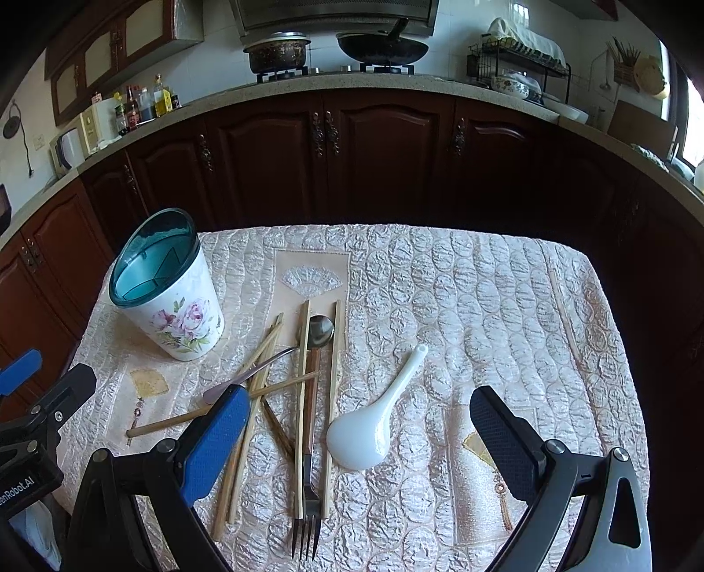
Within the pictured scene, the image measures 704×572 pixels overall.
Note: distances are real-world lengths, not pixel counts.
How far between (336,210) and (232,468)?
0.867 meters

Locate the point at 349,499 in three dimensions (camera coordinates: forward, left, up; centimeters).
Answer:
(18.3, 0.4, -15.1)

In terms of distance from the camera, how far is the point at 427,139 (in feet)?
2.276

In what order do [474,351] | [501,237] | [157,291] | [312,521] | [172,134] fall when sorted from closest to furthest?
[312,521] < [157,291] < [474,351] < [501,237] < [172,134]

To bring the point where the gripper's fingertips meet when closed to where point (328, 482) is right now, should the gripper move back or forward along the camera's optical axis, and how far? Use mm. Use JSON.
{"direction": "forward", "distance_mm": 63}

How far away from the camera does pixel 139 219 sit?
0.858 meters

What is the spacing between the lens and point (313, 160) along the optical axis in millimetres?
763

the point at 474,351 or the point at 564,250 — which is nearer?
the point at 474,351

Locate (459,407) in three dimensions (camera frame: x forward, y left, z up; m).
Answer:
(0.232, -0.099, -0.088)

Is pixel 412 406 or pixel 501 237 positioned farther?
pixel 501 237

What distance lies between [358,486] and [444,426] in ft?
0.307

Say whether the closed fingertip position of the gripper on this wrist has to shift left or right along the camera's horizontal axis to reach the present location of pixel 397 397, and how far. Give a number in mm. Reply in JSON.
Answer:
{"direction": "right", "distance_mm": 39}

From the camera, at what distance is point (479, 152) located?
701 mm

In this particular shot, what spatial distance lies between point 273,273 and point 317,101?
627mm

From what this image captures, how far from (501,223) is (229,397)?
3.514 ft

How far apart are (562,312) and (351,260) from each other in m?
0.289

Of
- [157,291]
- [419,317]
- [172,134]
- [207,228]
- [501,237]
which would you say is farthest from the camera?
[207,228]

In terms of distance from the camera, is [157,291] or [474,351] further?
[474,351]

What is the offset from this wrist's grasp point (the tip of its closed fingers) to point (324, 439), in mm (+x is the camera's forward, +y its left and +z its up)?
(90, 27, -74)

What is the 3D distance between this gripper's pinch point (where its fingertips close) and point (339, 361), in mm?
146

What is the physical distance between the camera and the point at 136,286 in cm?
24.0

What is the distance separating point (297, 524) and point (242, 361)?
17.8 cm

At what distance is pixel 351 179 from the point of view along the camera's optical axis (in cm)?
81.2

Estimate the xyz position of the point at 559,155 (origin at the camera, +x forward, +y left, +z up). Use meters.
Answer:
(0.597, -0.689, 0.528)

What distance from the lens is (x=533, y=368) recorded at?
25.5 cm

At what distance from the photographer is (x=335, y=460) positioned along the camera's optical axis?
0.208 meters

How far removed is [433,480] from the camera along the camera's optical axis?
190 mm
